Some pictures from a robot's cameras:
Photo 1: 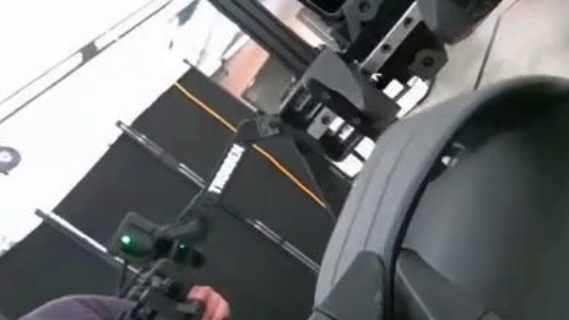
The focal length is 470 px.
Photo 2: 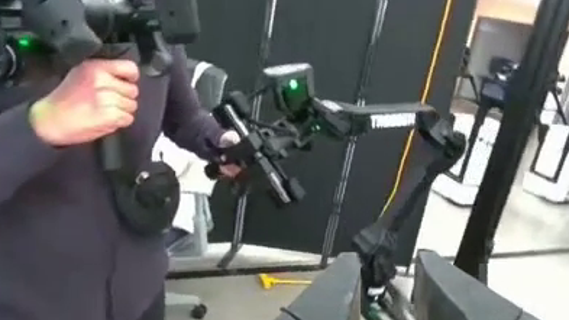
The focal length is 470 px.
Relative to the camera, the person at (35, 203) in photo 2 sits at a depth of 2.1 feet.
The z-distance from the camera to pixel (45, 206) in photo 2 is 2.1 feet.
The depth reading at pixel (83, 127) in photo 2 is 1.7 feet.
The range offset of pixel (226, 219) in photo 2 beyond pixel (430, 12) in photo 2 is 1.1 feet.
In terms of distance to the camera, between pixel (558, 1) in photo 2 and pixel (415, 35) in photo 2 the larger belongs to pixel (415, 35) in photo 2.
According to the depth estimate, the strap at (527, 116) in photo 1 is 0.5 feet from the camera.
